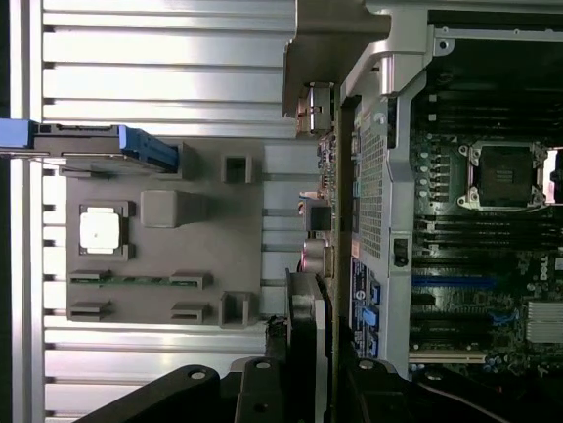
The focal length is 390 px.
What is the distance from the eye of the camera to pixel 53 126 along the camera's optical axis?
0.927 feet

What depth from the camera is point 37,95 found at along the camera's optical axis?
43.8 centimetres

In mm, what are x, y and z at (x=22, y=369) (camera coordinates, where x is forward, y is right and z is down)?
(441, -297, 182)

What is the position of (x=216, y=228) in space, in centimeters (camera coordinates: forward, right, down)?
(43.1, -7.2, 1.9)

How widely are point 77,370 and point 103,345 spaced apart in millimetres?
43

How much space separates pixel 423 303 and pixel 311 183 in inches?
7.09

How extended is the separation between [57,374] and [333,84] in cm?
47.8

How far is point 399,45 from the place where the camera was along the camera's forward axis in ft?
0.865

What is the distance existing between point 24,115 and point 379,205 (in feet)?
1.328

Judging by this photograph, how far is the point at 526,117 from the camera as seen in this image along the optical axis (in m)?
0.407

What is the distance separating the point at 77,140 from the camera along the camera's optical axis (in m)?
0.282

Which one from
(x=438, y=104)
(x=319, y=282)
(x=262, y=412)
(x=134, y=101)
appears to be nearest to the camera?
(x=262, y=412)

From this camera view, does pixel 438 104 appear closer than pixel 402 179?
No

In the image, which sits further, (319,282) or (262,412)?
(319,282)

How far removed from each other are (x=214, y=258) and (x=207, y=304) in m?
0.052

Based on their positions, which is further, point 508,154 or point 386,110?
point 508,154

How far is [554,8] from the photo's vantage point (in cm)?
42.2

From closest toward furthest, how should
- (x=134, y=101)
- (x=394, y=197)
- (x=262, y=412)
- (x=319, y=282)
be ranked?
(x=262, y=412) < (x=319, y=282) < (x=394, y=197) < (x=134, y=101)

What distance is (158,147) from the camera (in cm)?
34.1

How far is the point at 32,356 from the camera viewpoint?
0.444m

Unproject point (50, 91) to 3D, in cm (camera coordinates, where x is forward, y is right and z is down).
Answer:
(43.9, -26.1, -13.5)

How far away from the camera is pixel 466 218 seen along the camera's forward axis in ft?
1.351

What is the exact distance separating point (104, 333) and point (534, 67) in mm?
511
